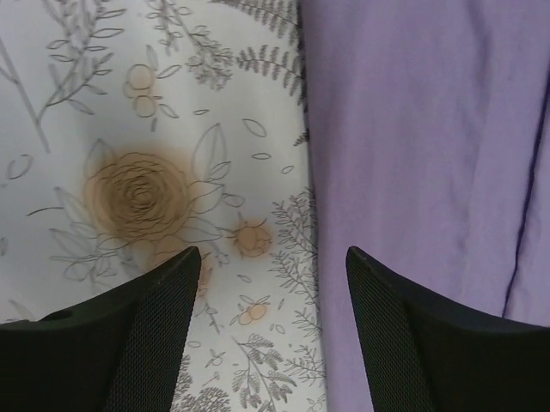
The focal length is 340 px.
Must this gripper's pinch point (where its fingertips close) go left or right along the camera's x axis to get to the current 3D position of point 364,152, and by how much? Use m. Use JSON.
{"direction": "right", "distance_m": 0.045}

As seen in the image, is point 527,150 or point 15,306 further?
point 527,150

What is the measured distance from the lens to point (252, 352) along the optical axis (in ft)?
0.644

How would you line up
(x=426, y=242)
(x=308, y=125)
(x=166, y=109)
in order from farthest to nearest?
(x=426, y=242) → (x=308, y=125) → (x=166, y=109)

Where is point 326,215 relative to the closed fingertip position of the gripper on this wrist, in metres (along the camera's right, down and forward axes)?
(0.027, -0.016, 0.024)

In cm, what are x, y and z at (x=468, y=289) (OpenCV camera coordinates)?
(14.9, 6.1, 25.7)

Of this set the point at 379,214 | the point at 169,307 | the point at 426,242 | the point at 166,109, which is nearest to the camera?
the point at 169,307

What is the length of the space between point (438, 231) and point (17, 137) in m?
0.225

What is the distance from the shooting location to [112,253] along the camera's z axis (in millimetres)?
145

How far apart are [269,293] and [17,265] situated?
0.377 feet

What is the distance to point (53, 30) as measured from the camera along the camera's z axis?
111 mm

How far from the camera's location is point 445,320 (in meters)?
0.069

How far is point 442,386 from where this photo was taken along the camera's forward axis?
0.208 feet

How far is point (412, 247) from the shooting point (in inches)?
8.49

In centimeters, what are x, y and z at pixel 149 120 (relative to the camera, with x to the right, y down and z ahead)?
(-4.9, -3.5, 13.2)

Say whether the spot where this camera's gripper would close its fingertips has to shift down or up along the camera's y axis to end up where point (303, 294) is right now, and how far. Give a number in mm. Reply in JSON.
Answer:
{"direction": "down", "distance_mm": 30}

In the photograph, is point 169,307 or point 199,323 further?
point 199,323

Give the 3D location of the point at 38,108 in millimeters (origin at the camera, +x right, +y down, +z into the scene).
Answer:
(-83, -35, 117)

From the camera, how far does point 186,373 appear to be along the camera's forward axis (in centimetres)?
18.4

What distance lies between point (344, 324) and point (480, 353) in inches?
6.88

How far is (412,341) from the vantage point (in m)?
0.076

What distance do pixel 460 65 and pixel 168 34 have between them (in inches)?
5.58

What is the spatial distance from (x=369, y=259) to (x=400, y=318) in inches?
1.67

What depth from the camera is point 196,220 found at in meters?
0.154

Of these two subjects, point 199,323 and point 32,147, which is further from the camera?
point 199,323

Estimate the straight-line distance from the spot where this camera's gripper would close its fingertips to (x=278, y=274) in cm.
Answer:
3.7

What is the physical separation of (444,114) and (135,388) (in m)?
0.184
